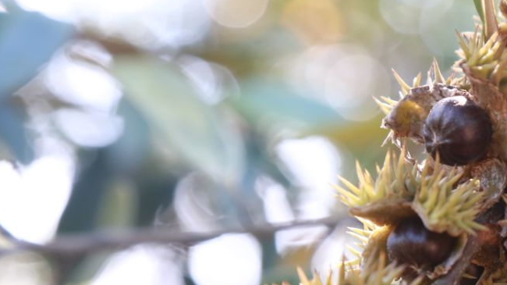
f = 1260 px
The estimated width of the glossy chestnut seed located at <458, 131> is 1.3 cm.
The camera is separated from the glossy chestnut seed located at <458, 131> by 24.4 cm.
